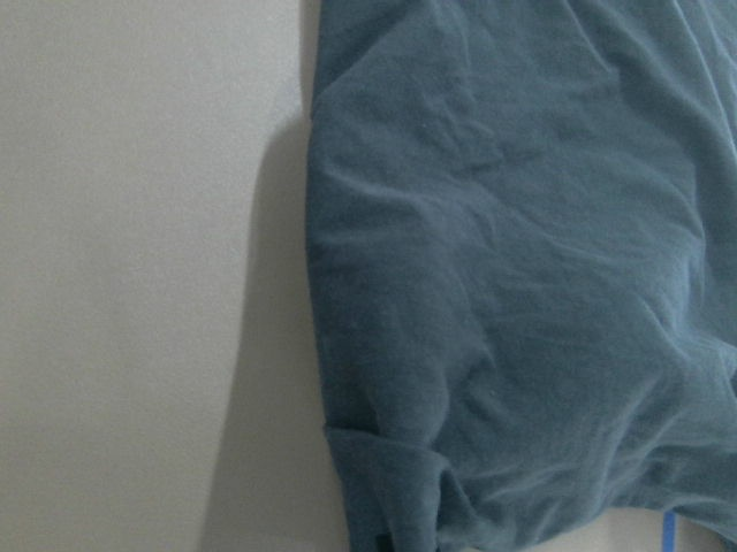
(1) Work out how far the surface at (195,71) is from the camera's viewpoint.
Solution: I'd say 6.5 inches.
(2) Work out how far the surface at (76,184) is from the camera's viewpoint.
Solution: I'd say 5.7 inches.
(3) Work out how far the surface at (45,337) is from the camera's viewpoint.
Solution: I'd say 5.4 inches.
(4) Work out how far the surface at (187,176) is from the camera's viewpoint.
Solution: I'd say 6.3 inches.
(5) Work out how far the surface at (685,200) is from the camera's viewpoint.
Solution: I'd say 10.6 inches.
(6) Work out how far the surface at (707,340) is from the camera's viewpoint.
Solution: I'd say 9.4 inches.
